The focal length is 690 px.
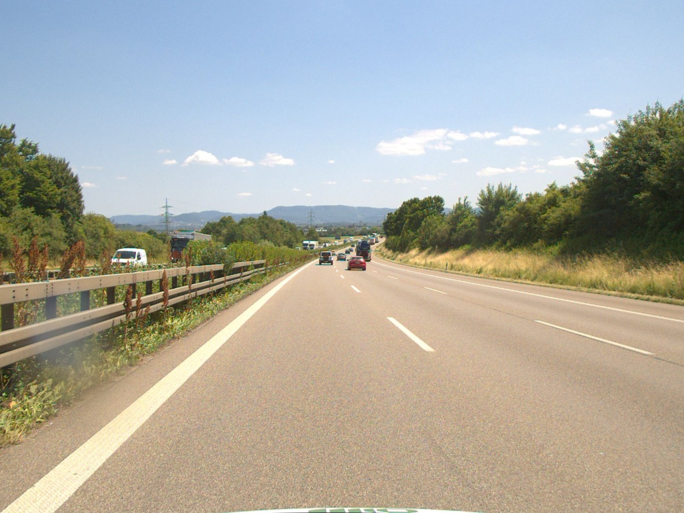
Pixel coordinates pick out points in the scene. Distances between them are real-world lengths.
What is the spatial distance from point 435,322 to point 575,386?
785 centimetres

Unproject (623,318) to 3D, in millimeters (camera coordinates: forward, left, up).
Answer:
(18337, -7416, -1560)

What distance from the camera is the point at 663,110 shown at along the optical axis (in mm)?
45939

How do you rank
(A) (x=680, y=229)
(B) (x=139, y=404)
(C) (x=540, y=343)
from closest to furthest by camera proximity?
(B) (x=139, y=404)
(C) (x=540, y=343)
(A) (x=680, y=229)

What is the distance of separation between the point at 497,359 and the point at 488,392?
8.79ft

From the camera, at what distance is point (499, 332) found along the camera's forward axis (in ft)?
47.5

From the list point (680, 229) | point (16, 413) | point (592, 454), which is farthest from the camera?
point (680, 229)

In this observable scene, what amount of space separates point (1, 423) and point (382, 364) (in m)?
5.51

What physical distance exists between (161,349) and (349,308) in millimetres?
10106

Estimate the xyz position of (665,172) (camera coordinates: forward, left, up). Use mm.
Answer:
(37516, -17380, 4293)

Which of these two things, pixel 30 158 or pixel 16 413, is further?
pixel 30 158

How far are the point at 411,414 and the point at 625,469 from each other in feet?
7.11

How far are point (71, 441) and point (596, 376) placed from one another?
6.64 meters

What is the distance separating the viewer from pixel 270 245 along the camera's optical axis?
1926 inches

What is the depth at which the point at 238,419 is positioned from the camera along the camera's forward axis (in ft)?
21.2

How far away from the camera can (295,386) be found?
8122mm

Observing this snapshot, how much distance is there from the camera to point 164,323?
13.6 meters

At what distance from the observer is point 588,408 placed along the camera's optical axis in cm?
723

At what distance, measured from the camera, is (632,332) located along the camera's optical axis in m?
15.0

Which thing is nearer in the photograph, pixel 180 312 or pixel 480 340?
pixel 480 340

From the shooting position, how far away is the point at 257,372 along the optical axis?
907 centimetres

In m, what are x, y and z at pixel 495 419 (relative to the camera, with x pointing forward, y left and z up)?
(6.67, -1.47, -1.49)

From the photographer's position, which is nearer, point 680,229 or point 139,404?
point 139,404
